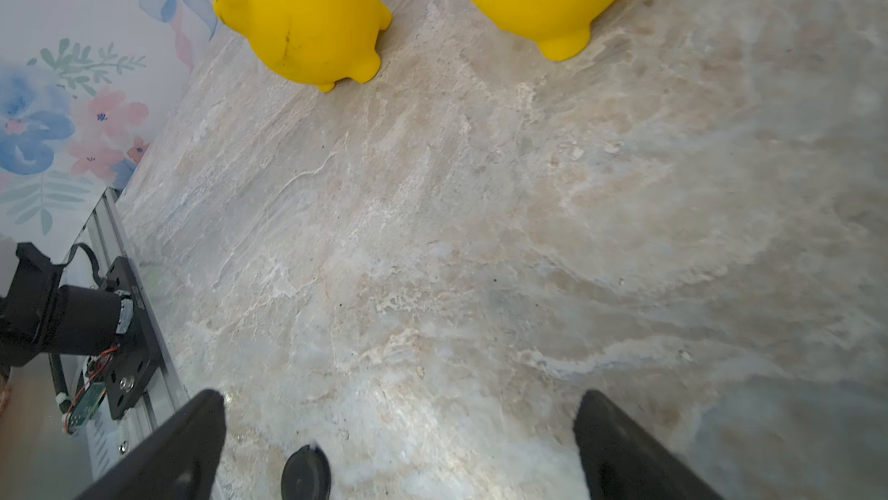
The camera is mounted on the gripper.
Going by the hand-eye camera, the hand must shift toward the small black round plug down.
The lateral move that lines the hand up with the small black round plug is 5.7 centimetres to the left.
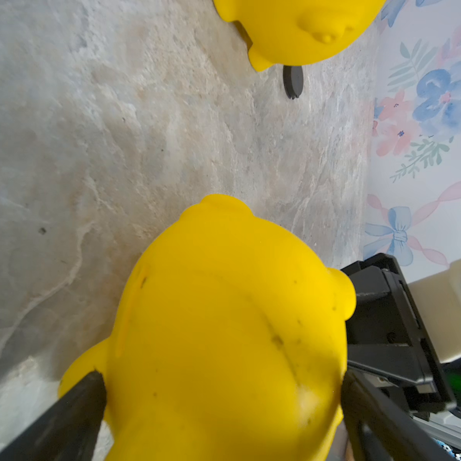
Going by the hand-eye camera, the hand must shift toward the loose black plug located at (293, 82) up.
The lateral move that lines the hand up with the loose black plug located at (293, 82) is 6.8 centimetres to the right.
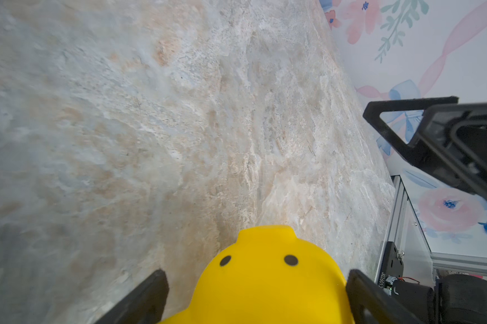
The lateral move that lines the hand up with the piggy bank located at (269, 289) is 0.5 centimetres to the right.
